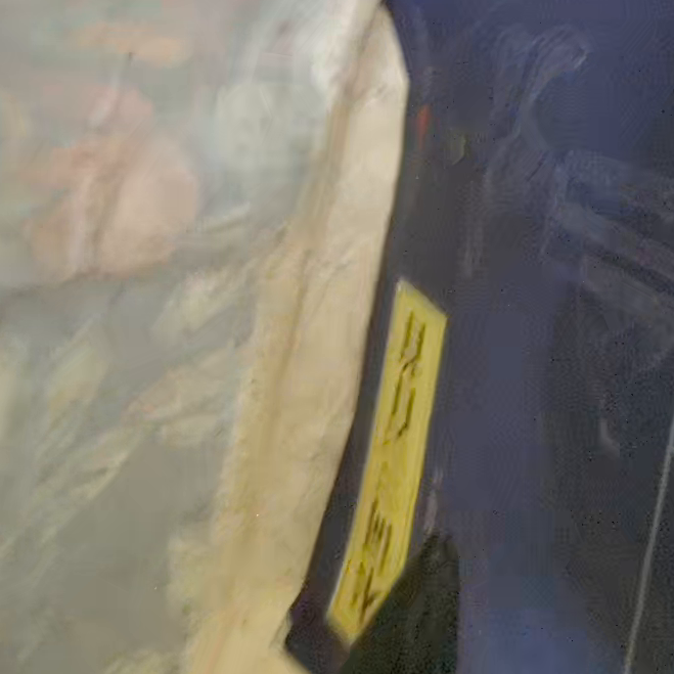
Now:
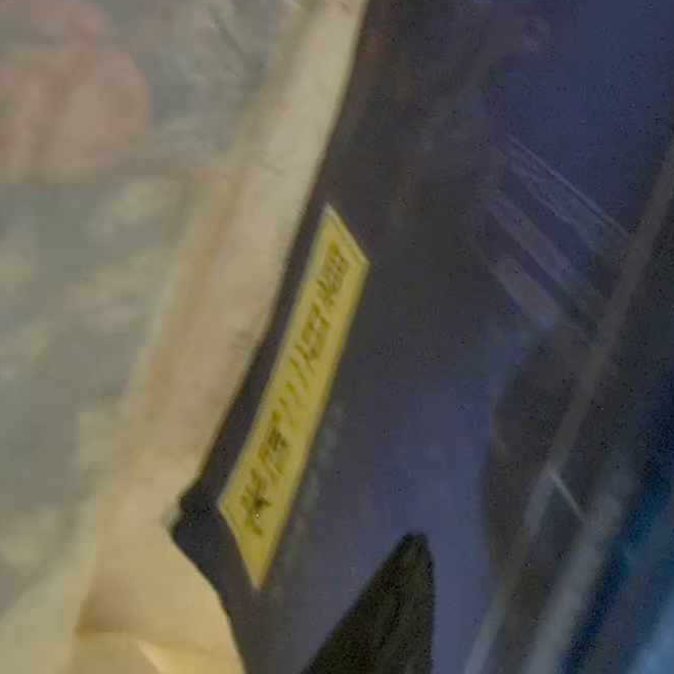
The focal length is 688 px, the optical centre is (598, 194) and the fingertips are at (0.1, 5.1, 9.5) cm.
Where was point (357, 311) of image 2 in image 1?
[442, 368]
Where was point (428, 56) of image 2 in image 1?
[476, 110]
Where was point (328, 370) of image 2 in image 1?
[421, 438]
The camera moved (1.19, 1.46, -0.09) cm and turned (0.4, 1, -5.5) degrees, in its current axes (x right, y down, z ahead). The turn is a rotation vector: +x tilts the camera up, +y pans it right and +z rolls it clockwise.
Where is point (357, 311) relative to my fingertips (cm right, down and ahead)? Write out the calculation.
In image 1: (442, 368)
Lens distortion: small, but non-square pixels can throw off triangulation
Depth by eye ≈ 14.8 cm
Right of the camera = (x - centre x) * depth / focal length = (357 - 598) * 14.8 / 688 = -5.2 cm
Down from the camera = (y - centre y) * depth / focal length = (311 - 194) * 14.8 / 688 = 2.5 cm
Offset = (right, down, depth) - fingertips = (-5.2, 2.5, 14.8) - (0.1, 5.1, 9.5) = (-5.3, -2.6, 5.3) cm
Between the fingers? no
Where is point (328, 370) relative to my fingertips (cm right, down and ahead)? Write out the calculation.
In image 1: (421, 438)
Lens distortion: small, but non-square pixels can throw off triangulation
Depth by eye ≈ 15.3 cm
Right of the camera ≈ -6.0 cm
Down from the camera ≈ 3.7 cm
Offset = (right, down, depth) - fingertips = (-6.0, 3.7, 15.3) - (0.1, 5.1, 9.5) = (-6.1, -1.4, 5.8) cm
Between the fingers? no
